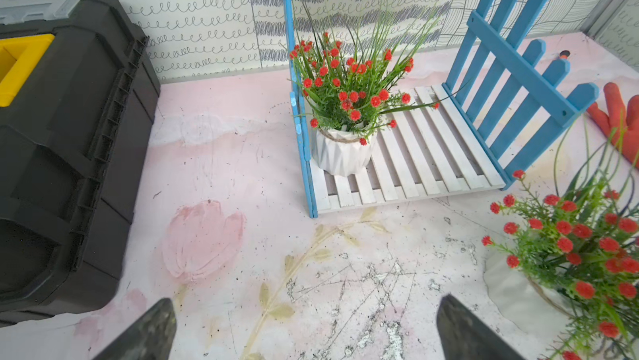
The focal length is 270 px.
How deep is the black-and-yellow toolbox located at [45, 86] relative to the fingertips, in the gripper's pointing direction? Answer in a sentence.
Ignoring sideways offset, the black-and-yellow toolbox located at [45, 86] is ahead of the fingertips along the gripper's pointing direction by 21.6 centimetres.
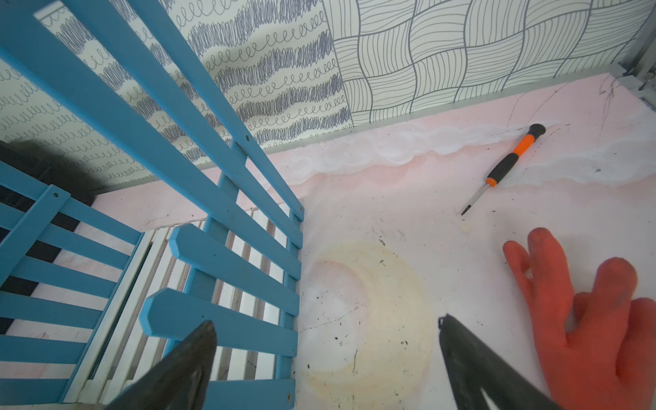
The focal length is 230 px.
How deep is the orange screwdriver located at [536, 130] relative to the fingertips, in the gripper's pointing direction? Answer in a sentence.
Ignoring sideways offset, the orange screwdriver located at [536, 130] is ahead of the fingertips along the gripper's pointing direction by 21.3 centimetres.
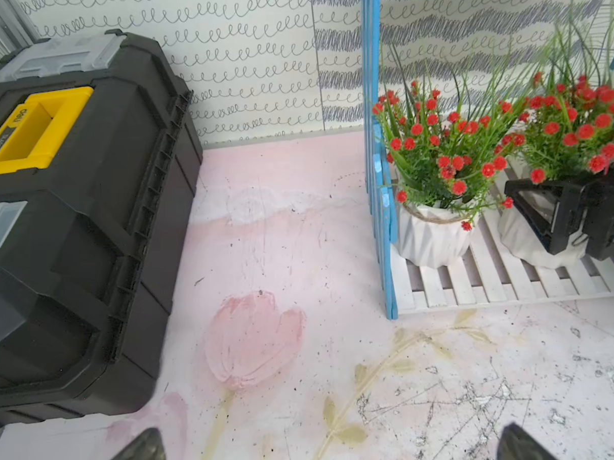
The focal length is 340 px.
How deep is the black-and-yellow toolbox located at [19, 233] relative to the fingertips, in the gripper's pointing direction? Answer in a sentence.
Ignoring sideways offset, the black-and-yellow toolbox located at [19, 233] is ahead of the fingertips along the gripper's pointing direction by 15.3 centimetres.
